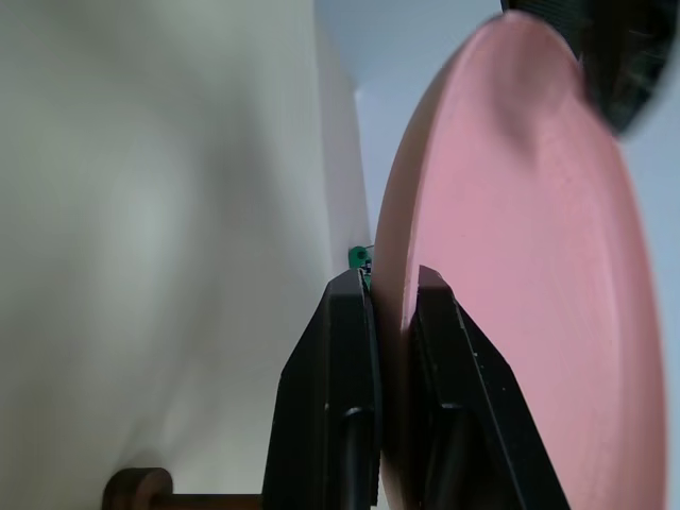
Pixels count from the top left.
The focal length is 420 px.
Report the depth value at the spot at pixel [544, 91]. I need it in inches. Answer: 6.2
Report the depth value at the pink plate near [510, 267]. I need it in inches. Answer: 6.0
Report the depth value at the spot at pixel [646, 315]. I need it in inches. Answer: 8.0
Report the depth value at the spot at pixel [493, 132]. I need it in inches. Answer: 5.8
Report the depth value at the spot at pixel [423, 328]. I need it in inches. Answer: 2.7
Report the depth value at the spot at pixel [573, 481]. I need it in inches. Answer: 6.2
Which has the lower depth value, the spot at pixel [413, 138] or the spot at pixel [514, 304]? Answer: spot at pixel [413, 138]
